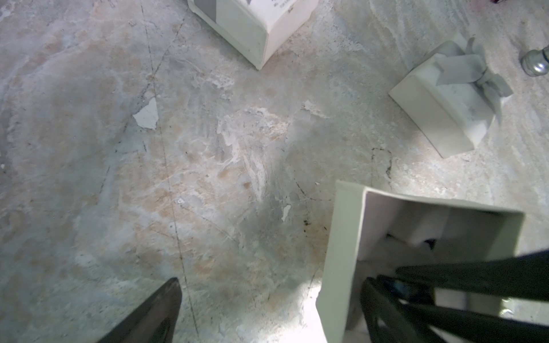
- the grey ribbon bow alignment move from the tool axis: 15.3 cm right, 9.1 cm up.
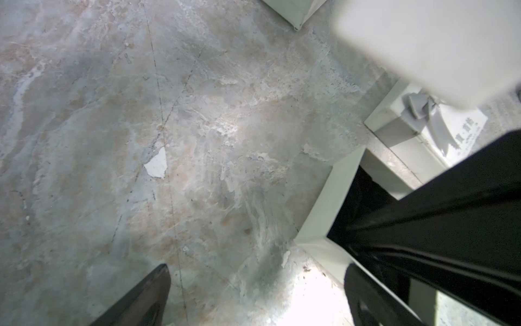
- the box at (407, 136) alignment move from the tool axis: 12.3 cm right, 4.1 cm up.
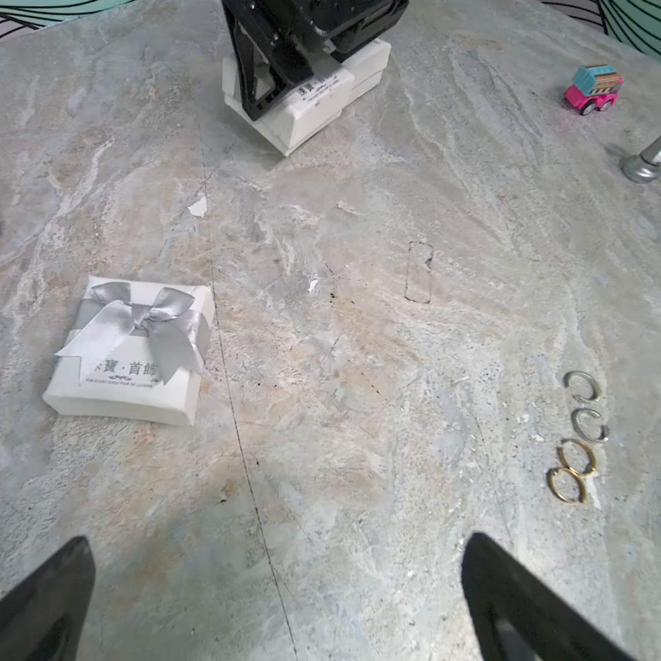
- the white lift-off lid box at (316, 102) alignment move from the tool axis: 3.0 cm right, 10.5 cm up.
